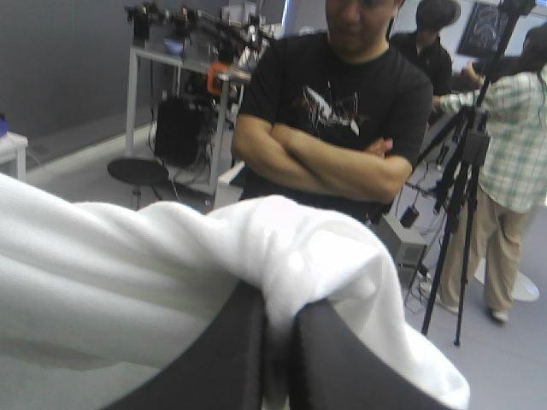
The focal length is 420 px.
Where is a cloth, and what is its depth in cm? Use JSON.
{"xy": [514, 172], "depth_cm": 189.3}
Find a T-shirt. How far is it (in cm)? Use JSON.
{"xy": [350, 106], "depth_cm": 98.3}
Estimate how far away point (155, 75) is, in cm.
365.4
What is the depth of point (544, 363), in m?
2.18
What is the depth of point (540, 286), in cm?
293.8
